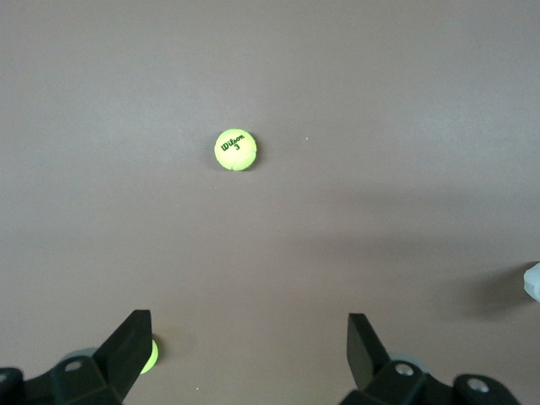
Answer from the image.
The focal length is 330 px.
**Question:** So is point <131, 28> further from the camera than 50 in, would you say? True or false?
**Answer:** false

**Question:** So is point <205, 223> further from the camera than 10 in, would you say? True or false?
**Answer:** true

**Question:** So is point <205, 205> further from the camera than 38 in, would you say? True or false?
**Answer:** false

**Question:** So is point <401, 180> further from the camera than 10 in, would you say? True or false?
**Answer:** true

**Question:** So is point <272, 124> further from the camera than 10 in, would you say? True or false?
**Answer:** true

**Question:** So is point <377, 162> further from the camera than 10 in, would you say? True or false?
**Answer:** true

